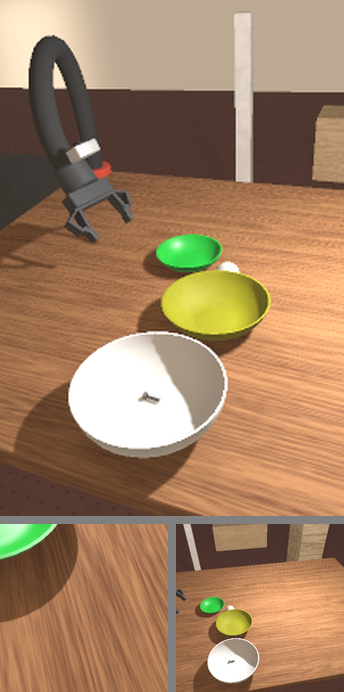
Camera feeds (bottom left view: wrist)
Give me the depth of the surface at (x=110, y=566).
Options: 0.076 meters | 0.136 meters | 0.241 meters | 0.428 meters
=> 0.241 meters
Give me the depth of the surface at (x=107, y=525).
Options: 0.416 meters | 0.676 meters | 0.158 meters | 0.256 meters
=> 0.256 meters
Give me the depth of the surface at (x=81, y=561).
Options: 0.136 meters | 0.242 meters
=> 0.242 meters
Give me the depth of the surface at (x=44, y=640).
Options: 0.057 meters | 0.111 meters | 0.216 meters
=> 0.216 meters
